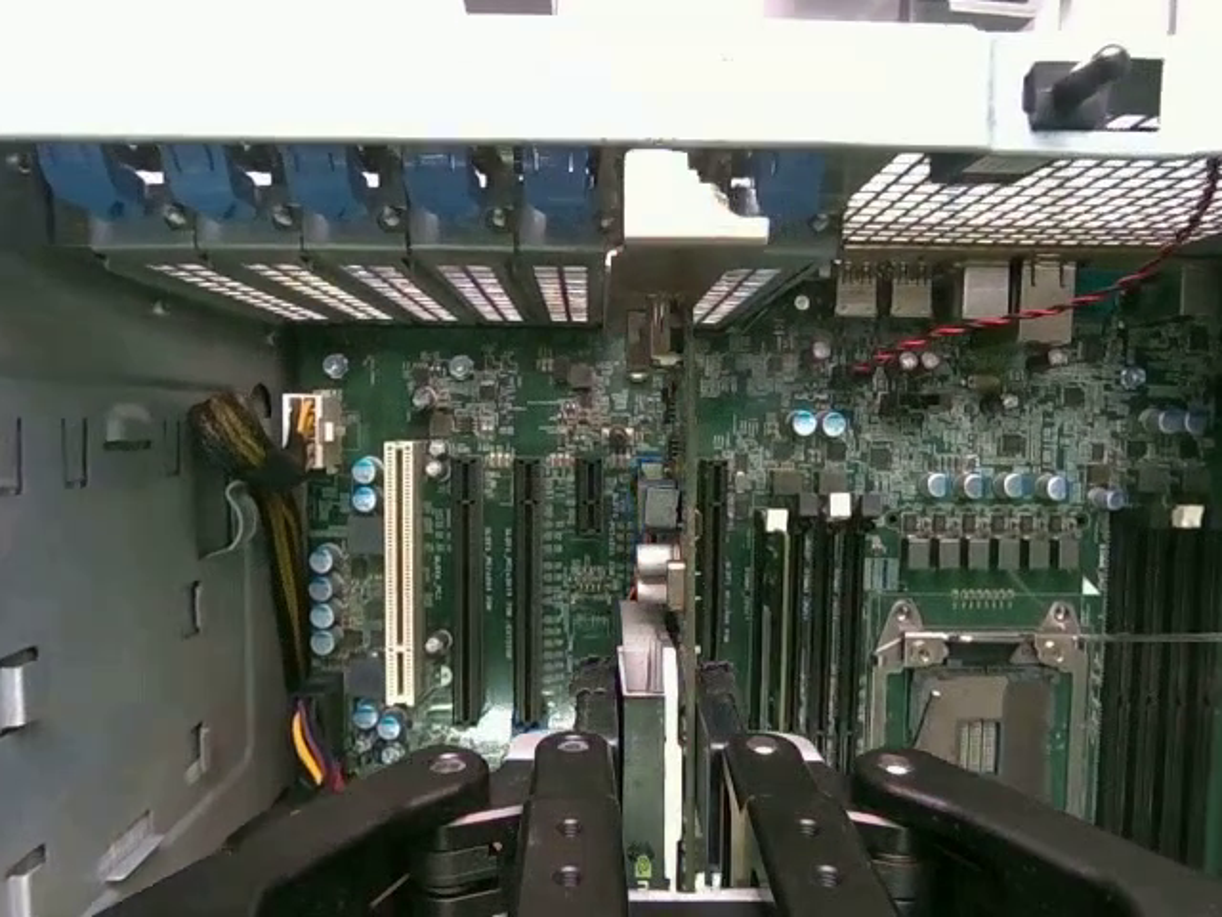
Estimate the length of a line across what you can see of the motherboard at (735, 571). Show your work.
True size ≈ 30.5 cm
Opposite edges: (314, 575), (1207, 567)
Apparent size = √((1207 - 314)² + (575 - 567)²) = 893 px
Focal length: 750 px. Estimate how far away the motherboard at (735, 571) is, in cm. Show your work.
Distance from the camera = focal length × true size / apparent size = 750 × 30.5 / 893 = 25.6 cm
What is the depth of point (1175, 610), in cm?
25.6
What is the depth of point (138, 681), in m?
0.172
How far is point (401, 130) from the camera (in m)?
0.100
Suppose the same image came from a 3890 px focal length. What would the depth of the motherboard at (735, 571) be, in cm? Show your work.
Distance from the camera = focal length × true size / apparent size = 3890 × 30.5 / 893 = 132.9 cm
